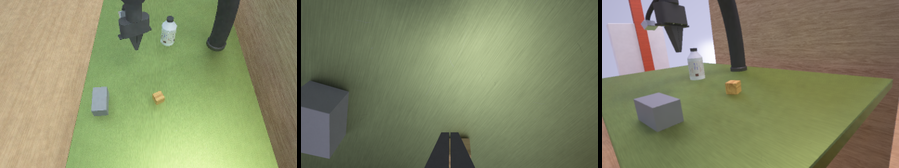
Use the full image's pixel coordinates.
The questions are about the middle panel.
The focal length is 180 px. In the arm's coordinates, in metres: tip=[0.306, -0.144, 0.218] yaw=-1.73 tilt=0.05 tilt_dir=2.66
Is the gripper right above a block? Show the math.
Block: at (322, 118)
Going straight down, the gripper lands at: (451, 57)
Offset right in the picture ≈ -0.162 m
Offset up in the picture ≈ -0.064 m
Picture right, in the arm's axes = (cos(yaw), sin(yaw)) = (cos(-1.73), sin(-1.73)) = (-0.159, -0.987)
Picture up, in the arm's axes = (-sin(yaw), cos(yaw)) = (0.987, -0.159)
Move = offset right * picture right + offset up * picture up = -0.162 * (-0.159, -0.987) + (-0.064) * (0.987, -0.159) = (-0.037, 0.170) m
Goal = tip + move = (0.306, -0.144) + (-0.037, 0.170) = (0.269, 0.026) m
Distance to move = sqrt((-0.037)^2 + 0.170^2) = 0.174 m
Lined up (within 0.02 m)? 0.174 >= 0.02, so no
